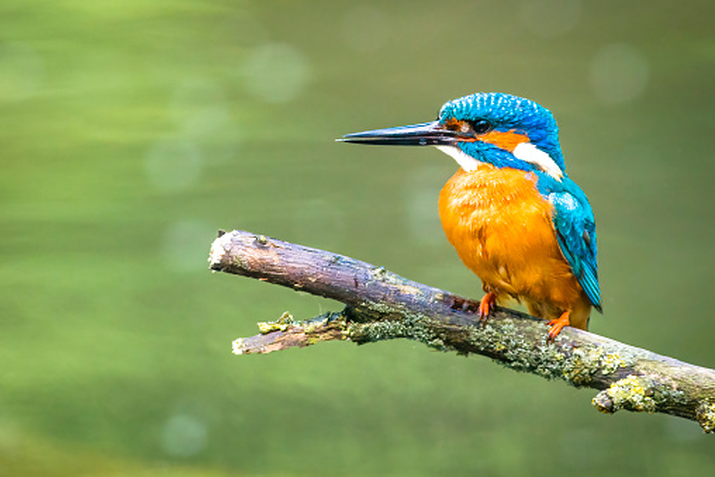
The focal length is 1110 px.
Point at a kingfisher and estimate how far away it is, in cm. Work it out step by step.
Location: (511, 206)
Edges: (449, 102), (584, 327)
Apparent span = √((584 - 449)² + (327 - 102)²) = 262 px
Actual span ≈ 8.5 cm
Distance from the camera = focal length · actual span / apparent span = 1110 · 8.5 / 262 = 36.0 cm
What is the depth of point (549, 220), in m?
0.354
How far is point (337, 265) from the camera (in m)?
0.332
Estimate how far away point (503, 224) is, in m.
0.352
